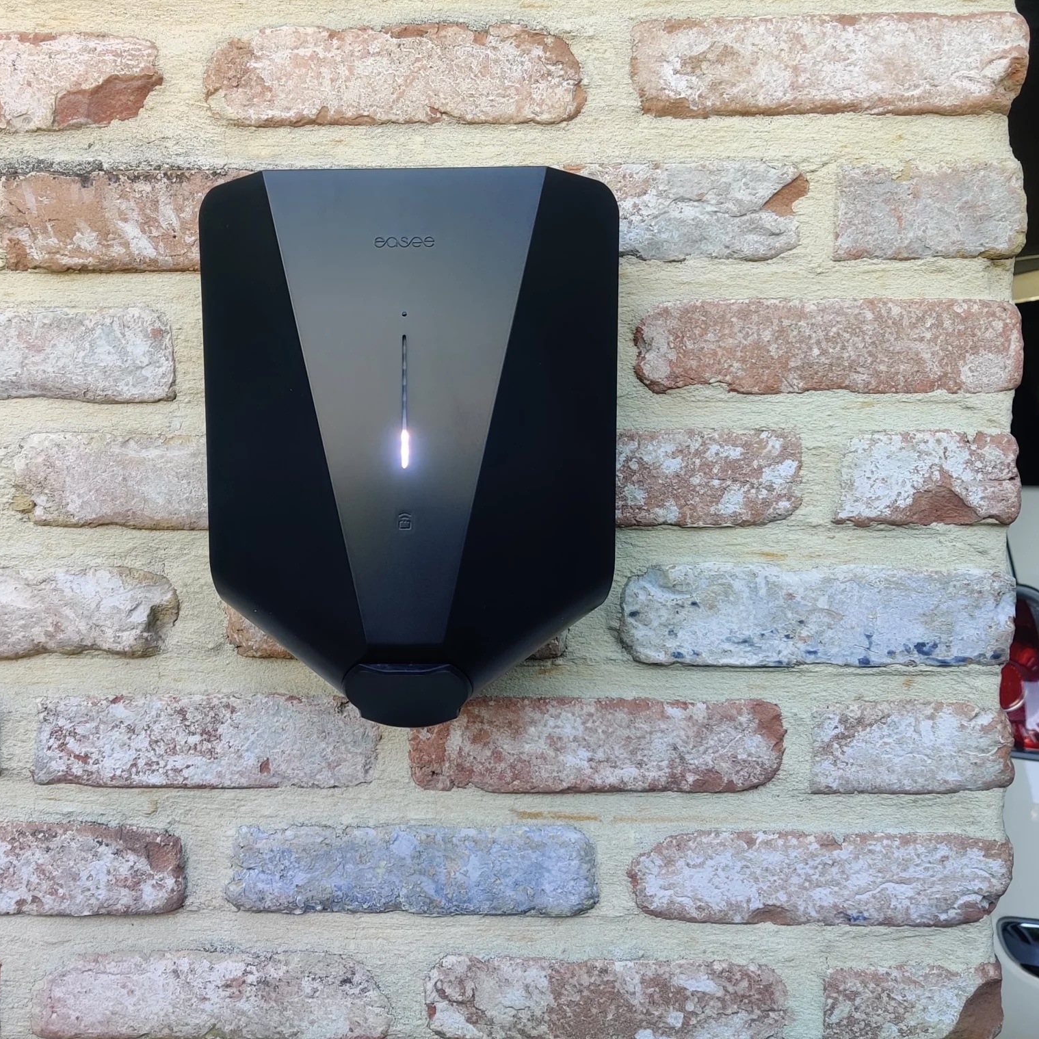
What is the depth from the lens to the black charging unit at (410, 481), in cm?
63.2
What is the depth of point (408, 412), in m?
0.58
